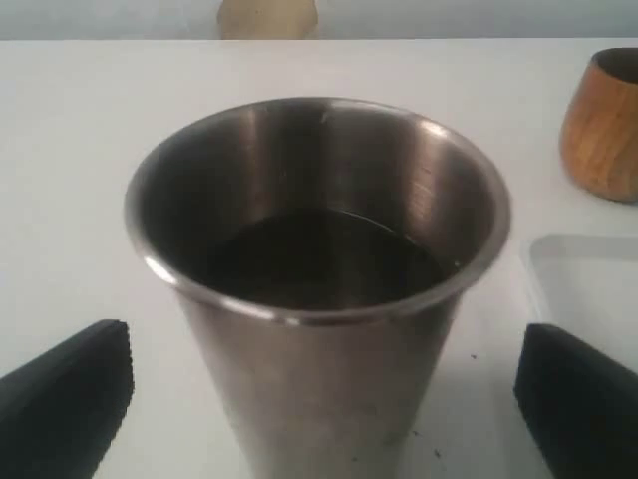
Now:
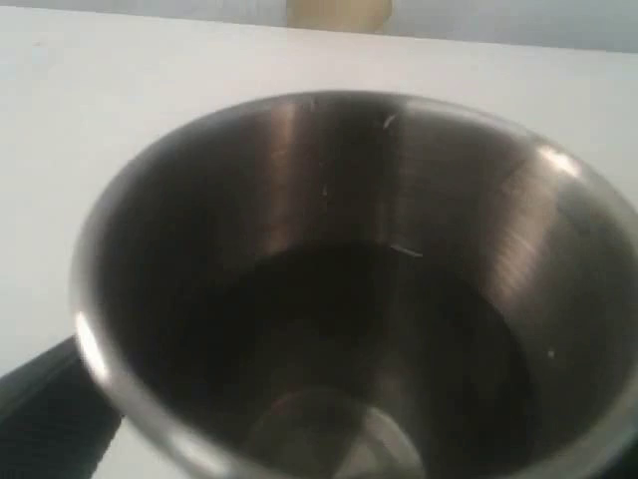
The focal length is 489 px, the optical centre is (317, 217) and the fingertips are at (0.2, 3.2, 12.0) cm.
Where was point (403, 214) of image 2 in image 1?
[342, 184]
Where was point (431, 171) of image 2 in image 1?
[358, 151]
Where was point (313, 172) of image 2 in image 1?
[275, 161]
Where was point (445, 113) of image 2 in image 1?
[360, 108]
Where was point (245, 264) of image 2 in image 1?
[234, 230]
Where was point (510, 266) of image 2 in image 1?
[419, 208]
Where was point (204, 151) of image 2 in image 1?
[196, 148]
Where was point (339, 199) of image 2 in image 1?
[295, 177]
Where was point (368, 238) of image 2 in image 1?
[319, 204]
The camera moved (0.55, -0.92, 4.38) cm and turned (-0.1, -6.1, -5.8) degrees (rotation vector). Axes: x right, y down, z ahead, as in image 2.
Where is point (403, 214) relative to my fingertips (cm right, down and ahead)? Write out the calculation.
Match in image 1: (342, 184)
Lens distortion: small
Without the rotation = (342, 184) rotated by (0.1, 6.1, 5.8) degrees = (398, 188)
Parallax in y = 188 - 214 = -26 px
Pixels from centre = 188 - 217 = -29 px
Depth = (focal length · move down - pixels from centre · move ahead) / parallax = (489 · (-0.92) - (-29) · 4.38) / (-26) = (-449.88 - (-127.02)) / (-26) = -322.86 / (-26) = 12.4 cm
Right of the camera = (x - centre x) · depth / focal length = (403 - 317) · 12.4 / 489 = 2.2 cm
Down from the camera = (y - centre y) · depth / focal length = (214 - 217) · 12.4 / 489 = -0.1 cm
From the fingertips = (right, down, depth) - fingertips = (2.2, -0.1, 12.4) - (0.2, 3.2, 12.0) = (2.0, -3.3, 0.4) cm
Between the fingers? no
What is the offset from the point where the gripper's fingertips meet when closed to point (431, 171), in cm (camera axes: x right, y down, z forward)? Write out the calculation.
Match in image 1: (358, 151)
Lens distortion: small
Without the rotation = (358, 151) rotated by (0.1, 6.1, 5.8) degrees = (418, 156)
Parallax in y = 156 - 171 = -15 px
Pixels from centre = 156 - 217 = -61 px
Depth = (focal length · move down - pixels from centre · move ahead) / parallax = (489 · (-0.92) - (-61) · 4.38) / (-15) = (-449.88 - (-267.18)) / (-15) = -182.7 / (-15) = 12.2 cm
Right of the camera = (x - centre x) · depth / focal length = (431 - 317) · 12.2 / 489 = 2.8 cm
Down from the camera = (y - centre y) · depth / focal length = (171 - 217) · 12.2 / 489 = -1.1 cm
From the fingertips = (right, down, depth) - fingertips = (2.8, -1.1, 12.2) - (0.2, 3.2, 12.0) = (2.6, -4.3, 0.2) cm
Between the fingers? no
